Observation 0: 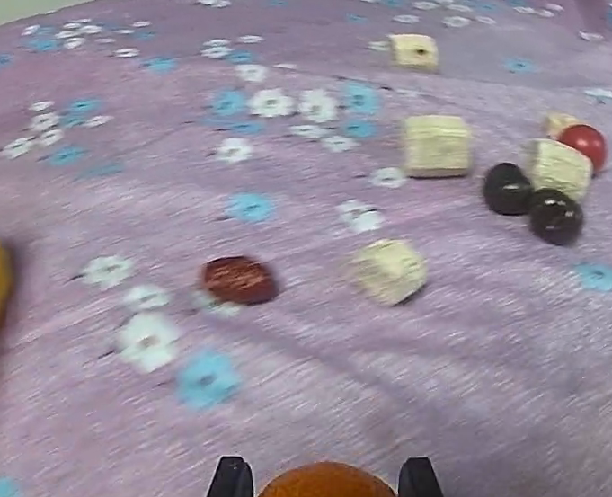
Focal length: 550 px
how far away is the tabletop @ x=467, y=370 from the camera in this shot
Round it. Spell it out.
Eighteen centimetres
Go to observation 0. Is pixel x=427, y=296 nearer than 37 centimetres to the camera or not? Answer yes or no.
Yes
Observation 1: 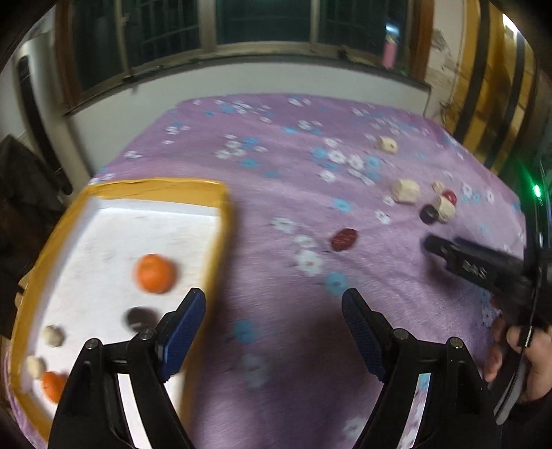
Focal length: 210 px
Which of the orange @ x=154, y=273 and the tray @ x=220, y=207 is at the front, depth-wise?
The orange
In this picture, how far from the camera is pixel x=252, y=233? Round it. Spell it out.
Twenty centimetres
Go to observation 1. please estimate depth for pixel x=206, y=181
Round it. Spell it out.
Nineteen centimetres
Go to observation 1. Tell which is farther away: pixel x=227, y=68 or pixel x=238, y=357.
Pixel x=227, y=68
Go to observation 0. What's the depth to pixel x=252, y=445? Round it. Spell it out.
Sixteen centimetres
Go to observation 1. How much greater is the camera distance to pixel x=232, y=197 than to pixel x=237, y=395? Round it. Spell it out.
Twelve centimetres
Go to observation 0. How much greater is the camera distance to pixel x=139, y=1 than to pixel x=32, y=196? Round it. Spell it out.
Twenty-eight centimetres
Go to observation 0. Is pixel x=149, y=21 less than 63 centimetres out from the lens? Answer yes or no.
Yes
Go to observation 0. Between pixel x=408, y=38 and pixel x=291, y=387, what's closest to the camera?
Pixel x=291, y=387
